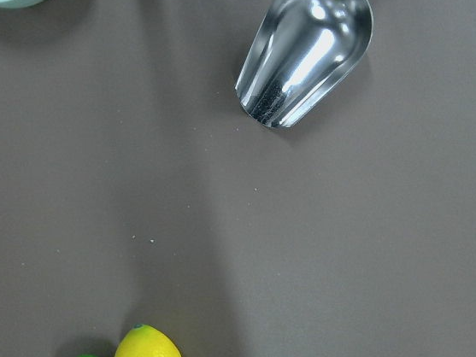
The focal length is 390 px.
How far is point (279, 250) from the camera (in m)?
0.391
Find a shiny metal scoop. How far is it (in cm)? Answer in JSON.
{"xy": [314, 35], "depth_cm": 37.4}
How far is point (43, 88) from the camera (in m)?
0.422
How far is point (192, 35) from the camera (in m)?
0.410
